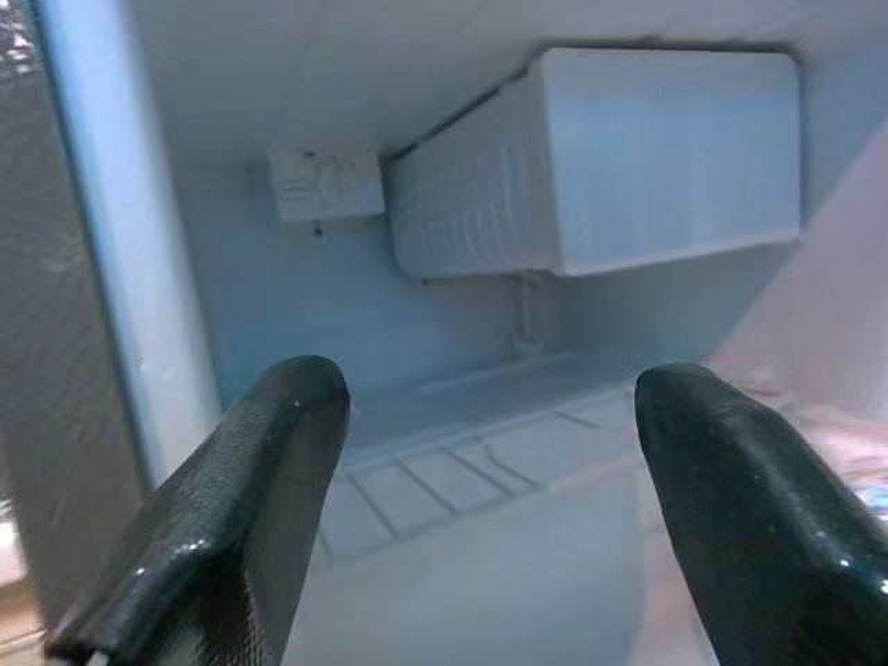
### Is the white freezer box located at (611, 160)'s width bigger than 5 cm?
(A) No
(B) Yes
B

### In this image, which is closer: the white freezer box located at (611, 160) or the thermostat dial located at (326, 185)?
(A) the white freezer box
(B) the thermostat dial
A

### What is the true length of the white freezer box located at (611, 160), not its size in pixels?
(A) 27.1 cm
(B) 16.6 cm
A

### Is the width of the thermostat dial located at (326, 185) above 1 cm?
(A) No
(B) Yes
B

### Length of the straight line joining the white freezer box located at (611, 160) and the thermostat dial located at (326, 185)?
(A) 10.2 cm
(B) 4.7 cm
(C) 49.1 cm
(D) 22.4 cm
D

